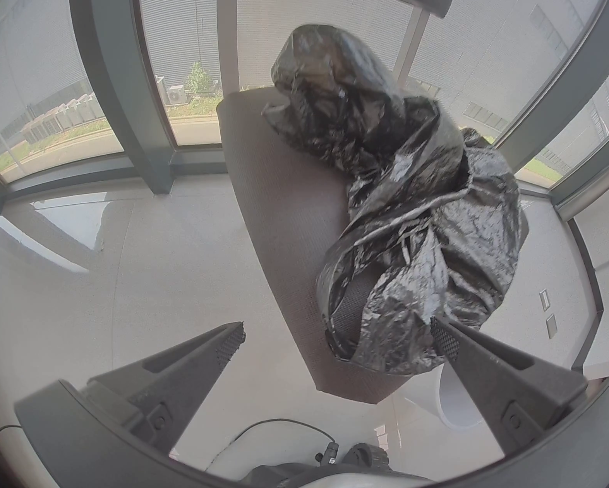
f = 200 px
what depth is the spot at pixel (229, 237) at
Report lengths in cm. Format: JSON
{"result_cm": 60.5}
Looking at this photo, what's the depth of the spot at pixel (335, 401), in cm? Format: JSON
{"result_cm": 46.0}
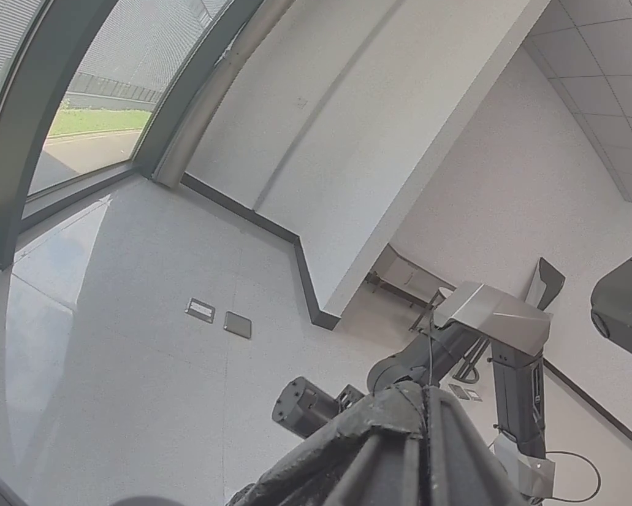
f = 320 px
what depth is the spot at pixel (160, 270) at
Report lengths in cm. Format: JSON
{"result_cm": 141.2}
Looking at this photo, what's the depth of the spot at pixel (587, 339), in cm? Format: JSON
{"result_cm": 307.5}
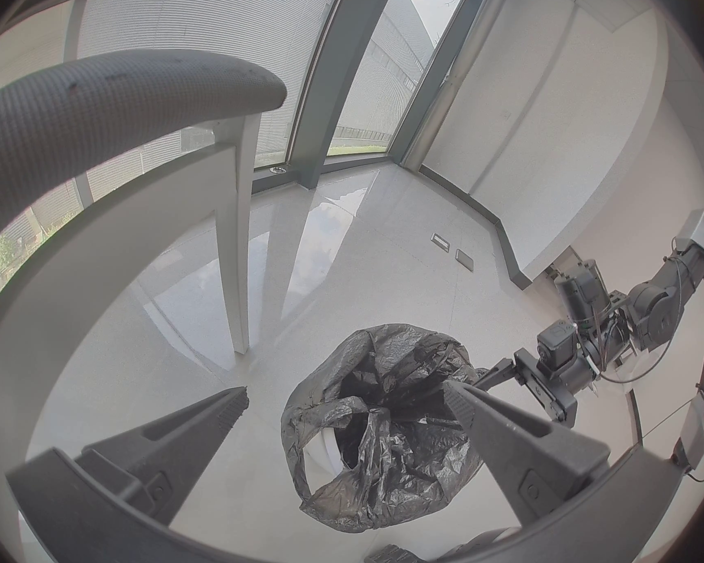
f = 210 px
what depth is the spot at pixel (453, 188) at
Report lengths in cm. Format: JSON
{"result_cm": 212.9}
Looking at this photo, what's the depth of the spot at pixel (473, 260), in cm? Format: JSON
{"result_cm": 115.9}
